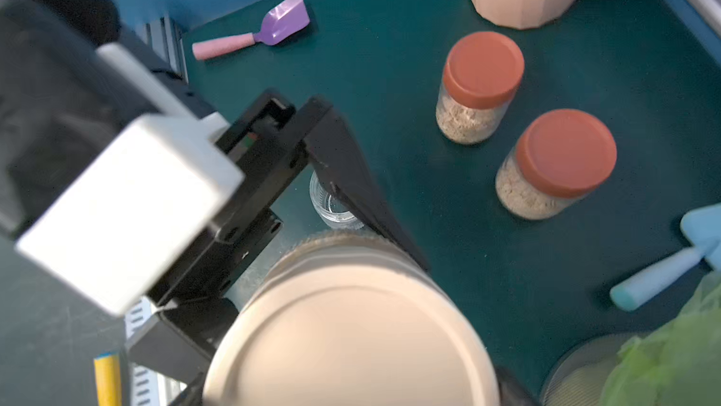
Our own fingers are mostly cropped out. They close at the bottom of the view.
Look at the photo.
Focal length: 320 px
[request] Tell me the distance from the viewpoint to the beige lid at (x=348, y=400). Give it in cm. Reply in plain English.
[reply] That's 8.4 cm.
